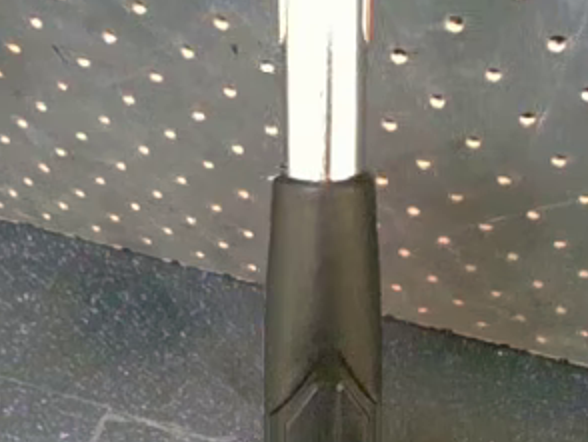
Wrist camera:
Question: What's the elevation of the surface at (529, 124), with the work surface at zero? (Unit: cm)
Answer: It's 12.7 centimetres up.

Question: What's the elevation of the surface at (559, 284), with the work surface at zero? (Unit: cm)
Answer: It's 5.6 centimetres up.

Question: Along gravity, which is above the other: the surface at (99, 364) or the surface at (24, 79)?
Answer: The surface at (24, 79) is higher.

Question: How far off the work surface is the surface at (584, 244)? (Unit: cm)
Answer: It's 8.1 centimetres up.

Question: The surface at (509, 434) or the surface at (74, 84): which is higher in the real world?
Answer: It's the surface at (74, 84).

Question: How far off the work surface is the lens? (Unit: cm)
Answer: It's 28.1 centimetres up.

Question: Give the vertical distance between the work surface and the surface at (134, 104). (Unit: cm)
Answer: Its height is 10.1 centimetres.

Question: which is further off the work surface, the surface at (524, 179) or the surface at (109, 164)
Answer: It's the surface at (524, 179).

